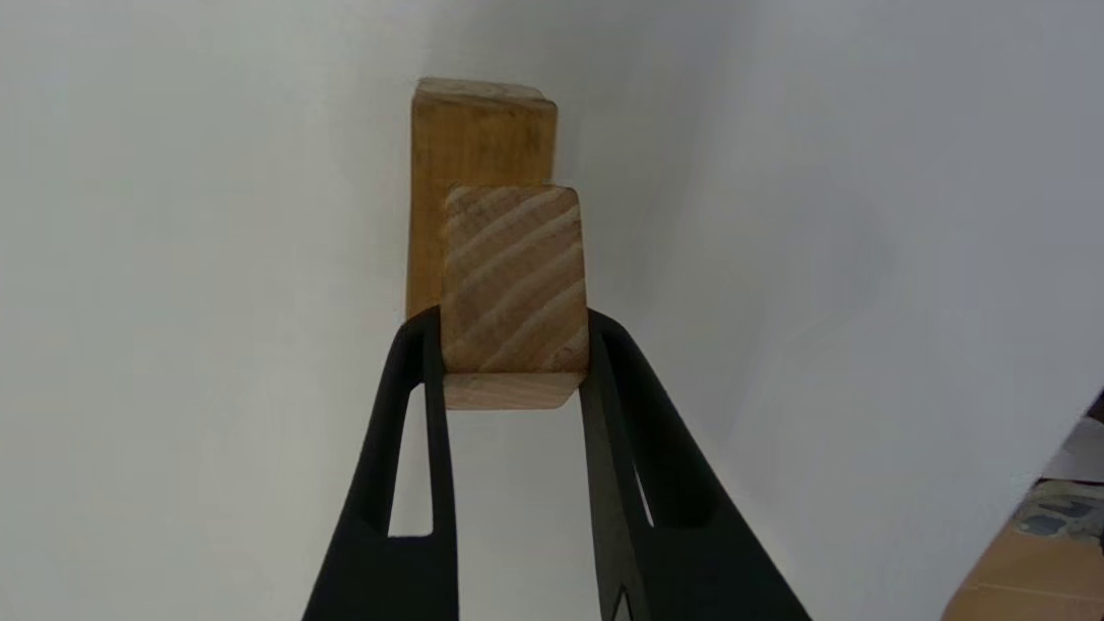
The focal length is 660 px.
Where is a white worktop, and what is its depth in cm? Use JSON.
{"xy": [62, 340], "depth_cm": 20.9}
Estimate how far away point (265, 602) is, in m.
0.265
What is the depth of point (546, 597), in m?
0.257
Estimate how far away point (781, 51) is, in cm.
16.2
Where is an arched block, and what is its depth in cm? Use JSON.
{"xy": [477, 136], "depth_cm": 12.7}
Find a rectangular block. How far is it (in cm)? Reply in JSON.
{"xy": [515, 288], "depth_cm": 11.5}
